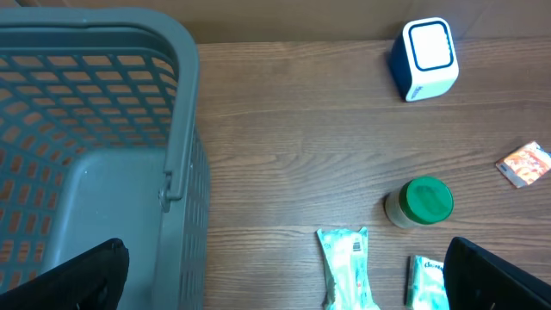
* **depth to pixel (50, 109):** 16in.
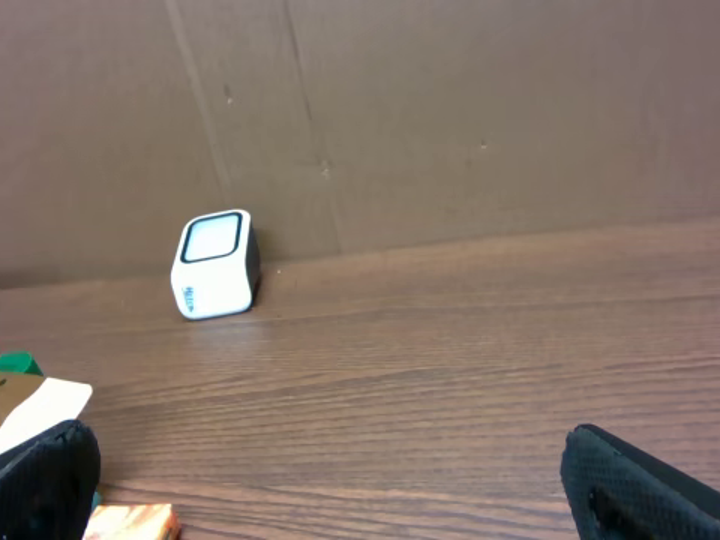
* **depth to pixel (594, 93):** 21in.
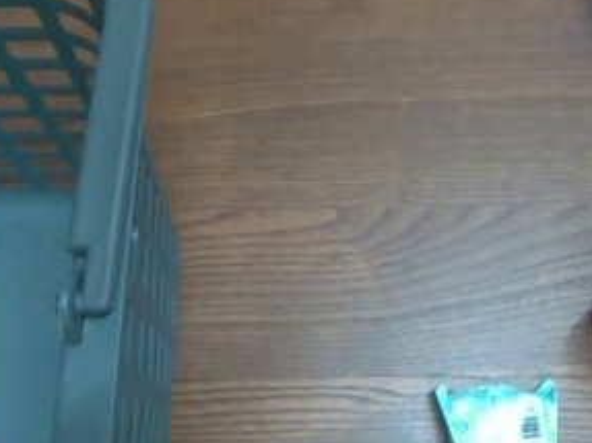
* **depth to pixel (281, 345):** 18in.
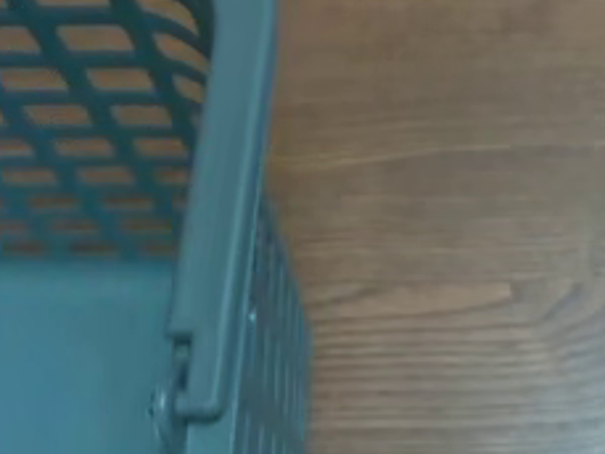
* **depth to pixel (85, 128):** 15in.
